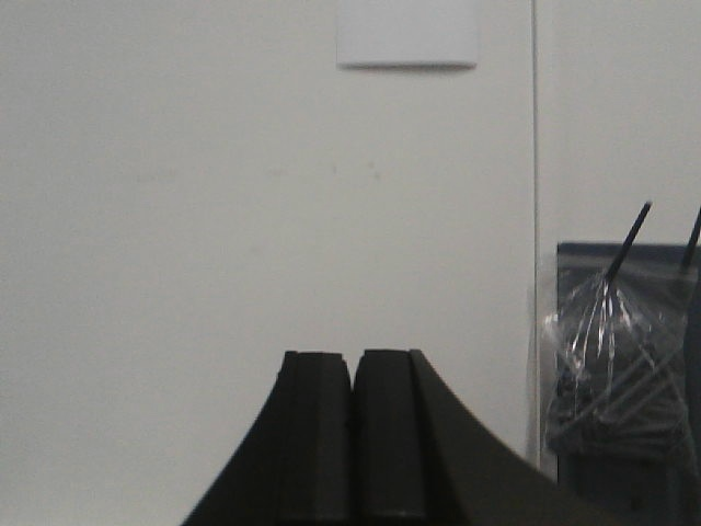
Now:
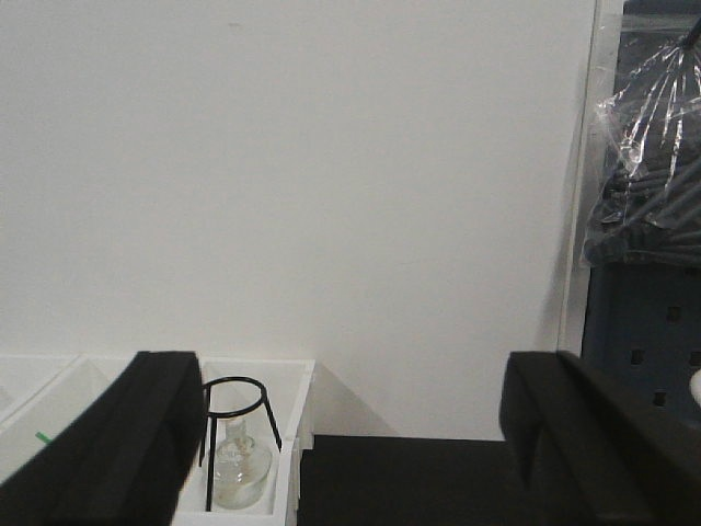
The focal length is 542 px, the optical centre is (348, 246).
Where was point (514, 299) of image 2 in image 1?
hidden
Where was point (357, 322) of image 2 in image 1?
hidden
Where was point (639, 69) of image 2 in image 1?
[573, 294]
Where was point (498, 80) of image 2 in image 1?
[467, 297]
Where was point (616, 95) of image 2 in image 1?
[558, 313]
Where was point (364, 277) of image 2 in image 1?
hidden
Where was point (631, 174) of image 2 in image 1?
[577, 377]
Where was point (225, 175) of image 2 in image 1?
[242, 367]
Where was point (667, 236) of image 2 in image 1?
[613, 431]
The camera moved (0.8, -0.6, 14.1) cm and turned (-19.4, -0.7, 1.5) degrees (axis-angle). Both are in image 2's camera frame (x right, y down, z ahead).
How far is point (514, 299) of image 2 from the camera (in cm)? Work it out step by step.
In image 1: hidden, so can't triangulate
Estimated depth ≈ 68.2 cm
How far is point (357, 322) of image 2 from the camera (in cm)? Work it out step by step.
In image 1: hidden, so can't triangulate
Estimated depth ≈ 70.1 cm
